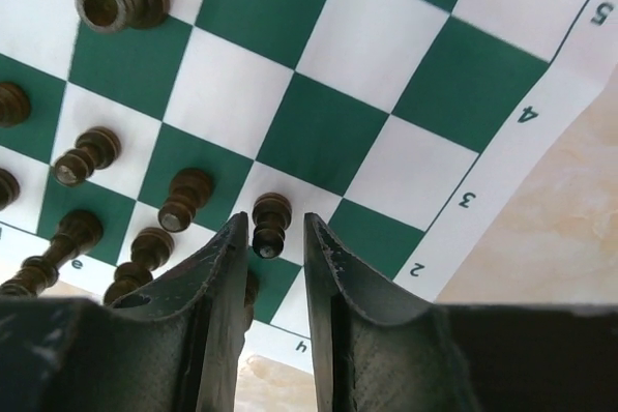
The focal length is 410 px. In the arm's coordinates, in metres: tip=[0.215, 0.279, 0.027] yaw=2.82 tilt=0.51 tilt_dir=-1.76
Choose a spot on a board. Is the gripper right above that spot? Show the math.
Board: pixel (377, 69)
Going straight down, the gripper lands at: (276, 221)
Gap right in the picture: about 0.034 m
Gap up in the picture: about 0.054 m
Picture right, in the arm's axes = (cos(yaw), sin(yaw)) = (cos(2.82), sin(2.82)) = (-0.949, 0.316)
Picture up, in the arm's axes = (-sin(yaw), cos(yaw)) = (-0.316, -0.949)
Move = gap right * picture right + gap up * picture up = 0.034 * (-0.949, 0.316) + 0.054 * (-0.316, -0.949) = (-0.049, -0.041) m
New position = tip + move = (0.215, 0.279) + (-0.049, -0.041) = (0.166, 0.238) m
Distance to move = sqrt((-0.049)^2 + (-0.041)^2) = 0.064 m
Lined up (within 0.02 m)? 0.064 >= 0.02, so no
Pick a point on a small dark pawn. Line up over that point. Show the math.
Small dark pawn: pixel (96, 148)
Going straight down, the gripper lands at: (276, 221)
Gap right in the picture: about -0.065 m
Gap up in the picture: about 0.026 m
Picture right, in the arm's axes = (cos(yaw), sin(yaw)) = (cos(2.82), sin(2.82)) = (-0.949, 0.316)
Picture up, in the arm's axes = (-sin(yaw), cos(yaw)) = (-0.316, -0.949)
Move = gap right * picture right + gap up * picture up = -0.065 * (-0.949, 0.316) + 0.026 * (-0.316, -0.949) = (0.053, -0.045) m
New position = tip + move = (0.215, 0.279) + (0.053, -0.045) = (0.268, 0.234) m
Distance to move = sqrt(0.053^2 + (-0.045)^2) = 0.070 m
Lined up to begin with (within 0.02 m)? 0.070 >= 0.02, so no
